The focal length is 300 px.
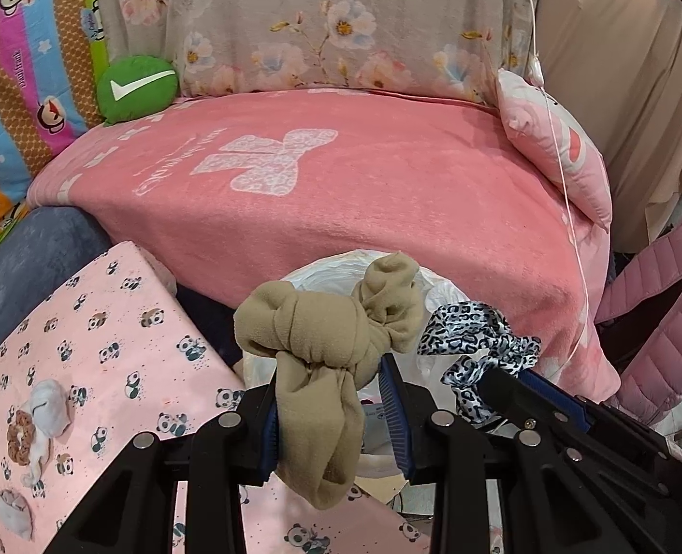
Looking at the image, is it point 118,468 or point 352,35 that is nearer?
point 118,468

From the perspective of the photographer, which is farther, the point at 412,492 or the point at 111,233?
the point at 412,492

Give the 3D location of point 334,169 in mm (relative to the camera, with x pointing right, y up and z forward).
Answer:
(-11, 175, 464)

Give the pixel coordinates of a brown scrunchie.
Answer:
[20, 438]

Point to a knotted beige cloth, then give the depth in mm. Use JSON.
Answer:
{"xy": [326, 353], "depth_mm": 98}

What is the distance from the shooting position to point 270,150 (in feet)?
1.69

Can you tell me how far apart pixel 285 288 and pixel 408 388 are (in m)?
0.06

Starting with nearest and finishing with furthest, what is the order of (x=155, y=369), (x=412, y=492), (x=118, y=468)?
(x=118, y=468), (x=155, y=369), (x=412, y=492)

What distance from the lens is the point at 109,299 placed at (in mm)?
328

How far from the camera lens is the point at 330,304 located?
0.11m

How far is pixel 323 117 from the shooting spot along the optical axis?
636 millimetres

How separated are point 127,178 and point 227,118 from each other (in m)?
0.32

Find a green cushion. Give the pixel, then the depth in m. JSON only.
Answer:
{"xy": [138, 90], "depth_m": 0.766}

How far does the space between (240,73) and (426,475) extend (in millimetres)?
1178

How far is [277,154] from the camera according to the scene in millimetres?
501

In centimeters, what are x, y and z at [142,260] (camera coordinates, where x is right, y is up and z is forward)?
(-30.7, 2.9, 38.8)

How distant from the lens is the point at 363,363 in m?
0.10

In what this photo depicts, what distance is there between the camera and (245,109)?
0.72m

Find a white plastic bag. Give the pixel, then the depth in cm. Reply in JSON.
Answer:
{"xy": [331, 273], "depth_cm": 36.5}

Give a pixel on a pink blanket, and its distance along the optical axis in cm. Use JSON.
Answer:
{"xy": [331, 189], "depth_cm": 42.4}

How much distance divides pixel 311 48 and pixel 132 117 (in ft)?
2.35

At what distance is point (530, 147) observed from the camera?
0.48 metres
